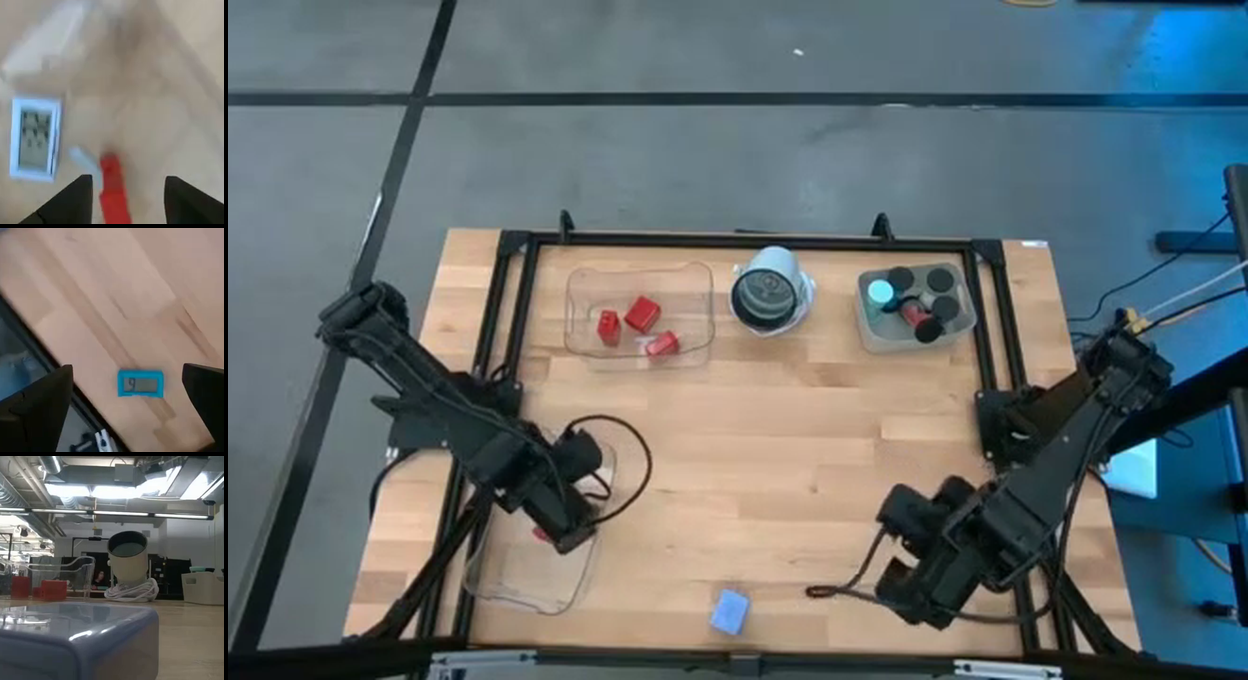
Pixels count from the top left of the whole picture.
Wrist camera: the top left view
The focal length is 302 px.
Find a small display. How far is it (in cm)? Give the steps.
Location: (33, 138)
Edges: (31, 179), (38, 97)
Size in pixels = sqrt((38 - 31)**2 + (179 - 97)**2) = 82 px
True size ~ 6.3 cm
Distance from the camera = focal length * true size / size in pixels = 302 * 6.3 / 82 = 23.2 cm
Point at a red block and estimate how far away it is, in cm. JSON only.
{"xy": [113, 210], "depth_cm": 19.0}
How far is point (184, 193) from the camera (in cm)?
8.9
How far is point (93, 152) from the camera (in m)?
0.246
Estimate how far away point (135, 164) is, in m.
0.249
